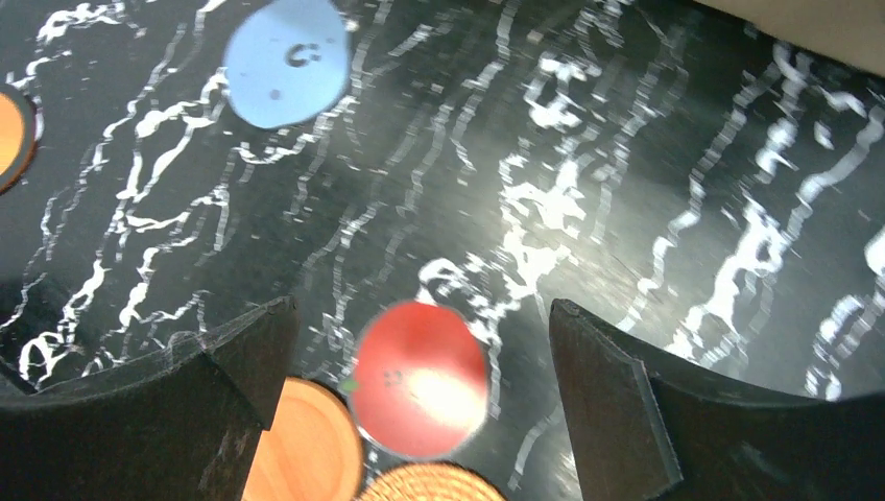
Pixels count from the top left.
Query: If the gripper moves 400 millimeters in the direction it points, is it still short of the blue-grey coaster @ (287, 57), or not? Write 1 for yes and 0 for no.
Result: 0
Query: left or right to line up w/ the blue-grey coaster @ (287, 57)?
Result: Left.
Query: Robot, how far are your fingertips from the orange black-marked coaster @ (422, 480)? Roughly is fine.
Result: 14 centimeters.
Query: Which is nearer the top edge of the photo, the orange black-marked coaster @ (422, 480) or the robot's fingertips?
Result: The robot's fingertips.
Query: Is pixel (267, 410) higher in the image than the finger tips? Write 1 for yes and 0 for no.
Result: 0.
